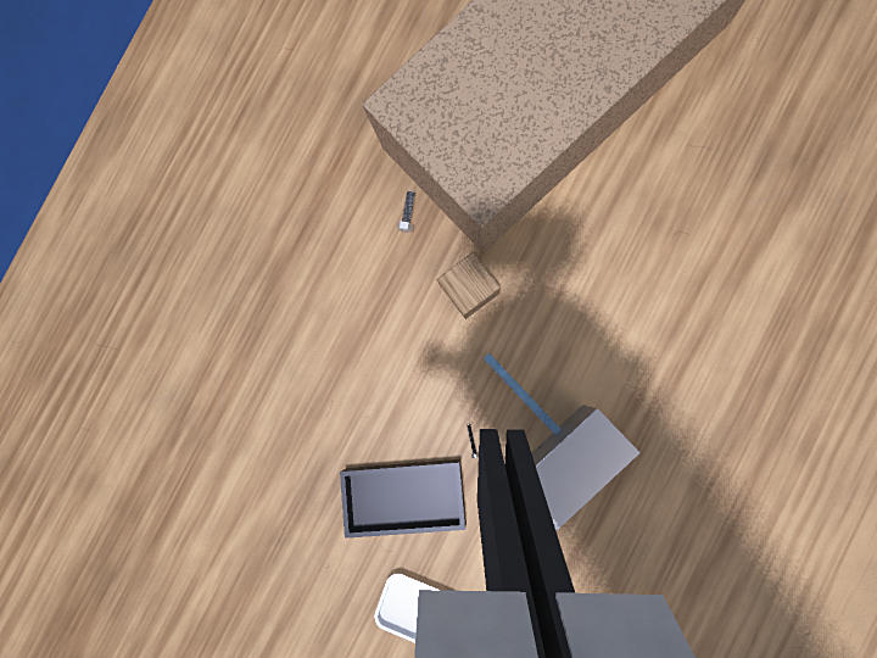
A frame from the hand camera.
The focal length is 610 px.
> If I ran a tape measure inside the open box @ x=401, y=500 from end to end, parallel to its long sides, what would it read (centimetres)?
about 6.9 cm
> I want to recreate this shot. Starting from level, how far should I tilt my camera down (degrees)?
about 83 deg
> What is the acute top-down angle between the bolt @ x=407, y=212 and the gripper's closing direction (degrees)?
about 82 deg
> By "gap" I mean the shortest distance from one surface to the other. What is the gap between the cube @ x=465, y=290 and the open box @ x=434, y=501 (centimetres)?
about 9.0 cm
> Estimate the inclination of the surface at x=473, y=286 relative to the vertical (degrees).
about 90 deg
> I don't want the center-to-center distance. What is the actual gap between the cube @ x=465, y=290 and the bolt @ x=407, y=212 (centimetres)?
about 4.0 cm
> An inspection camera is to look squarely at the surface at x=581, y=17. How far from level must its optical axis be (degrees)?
about 90 deg
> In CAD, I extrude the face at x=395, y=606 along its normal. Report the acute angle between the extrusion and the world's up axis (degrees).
about 0 deg
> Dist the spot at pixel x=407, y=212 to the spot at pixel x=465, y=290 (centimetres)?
about 7.1 cm
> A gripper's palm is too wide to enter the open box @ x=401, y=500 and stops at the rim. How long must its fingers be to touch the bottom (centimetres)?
about 1.4 cm
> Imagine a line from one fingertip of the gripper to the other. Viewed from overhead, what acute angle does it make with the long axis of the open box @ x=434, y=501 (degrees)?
about 6 deg
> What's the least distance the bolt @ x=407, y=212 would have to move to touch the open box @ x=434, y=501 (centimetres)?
about 15.1 cm
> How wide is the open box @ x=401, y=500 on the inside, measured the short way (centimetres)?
about 3.5 cm
